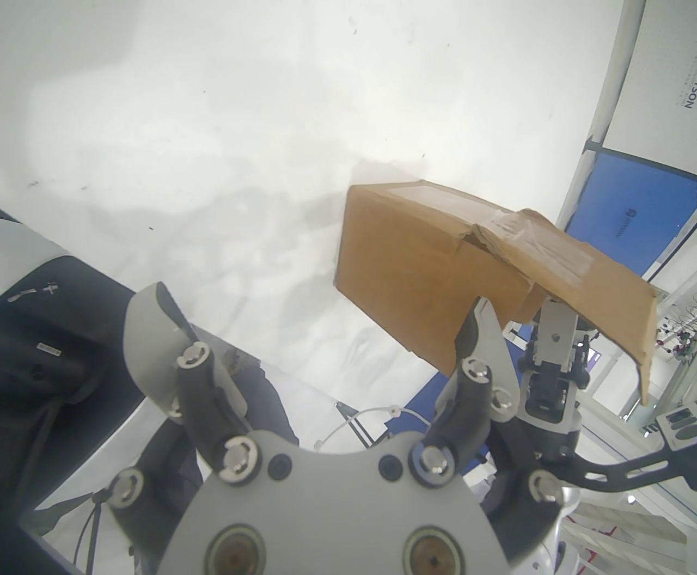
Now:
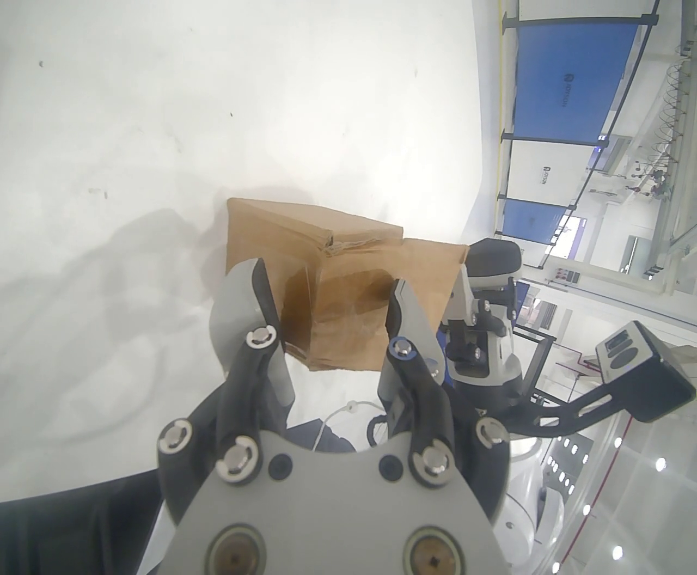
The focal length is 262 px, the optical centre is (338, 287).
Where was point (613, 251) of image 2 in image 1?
[617, 395]
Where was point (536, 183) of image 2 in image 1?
hidden
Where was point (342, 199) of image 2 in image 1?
[463, 182]
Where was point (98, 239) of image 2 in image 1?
[329, 59]
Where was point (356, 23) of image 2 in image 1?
[537, 47]
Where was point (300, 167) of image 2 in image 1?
[458, 127]
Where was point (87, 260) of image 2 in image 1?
[313, 69]
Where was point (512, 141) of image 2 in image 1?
hidden
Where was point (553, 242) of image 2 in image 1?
hidden
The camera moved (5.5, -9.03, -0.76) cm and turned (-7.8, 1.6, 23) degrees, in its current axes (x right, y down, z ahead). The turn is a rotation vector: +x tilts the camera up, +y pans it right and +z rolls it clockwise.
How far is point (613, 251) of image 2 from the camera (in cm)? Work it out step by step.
Same point in image 1: (617, 395)
Lens distortion: too large to triangulate
Depth ≈ 466.3 cm
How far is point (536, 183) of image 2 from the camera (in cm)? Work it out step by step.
Same point in image 1: hidden, so can't triangulate
Depth ≈ 384.6 cm
